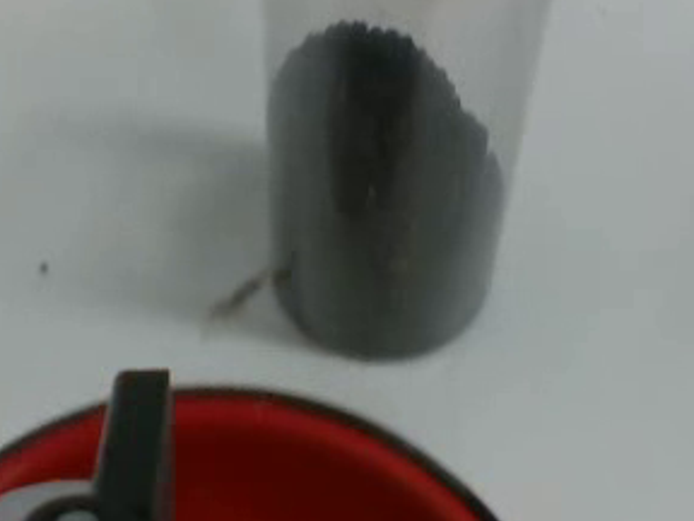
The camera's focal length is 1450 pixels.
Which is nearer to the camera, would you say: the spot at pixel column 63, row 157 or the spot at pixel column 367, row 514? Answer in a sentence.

Between the spot at pixel column 63, row 157 and the spot at pixel column 367, row 514, the one more in the foreground is the spot at pixel column 367, row 514.

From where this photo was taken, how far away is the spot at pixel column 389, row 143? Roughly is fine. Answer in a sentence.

In this image, the depth of the spot at pixel column 389, row 143 is roughly 33 cm.

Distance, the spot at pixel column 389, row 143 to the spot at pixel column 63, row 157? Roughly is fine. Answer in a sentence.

A string stretched from the spot at pixel column 389, row 143 to the spot at pixel column 63, row 157 would measure 15 cm.

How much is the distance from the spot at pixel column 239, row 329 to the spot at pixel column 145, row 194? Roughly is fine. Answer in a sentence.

The segment joining the spot at pixel column 239, row 329 and the spot at pixel column 145, row 194 has a length of 6 cm.

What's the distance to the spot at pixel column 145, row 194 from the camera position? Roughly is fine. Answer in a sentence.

From the lens, the spot at pixel column 145, row 194 is about 44 cm away.

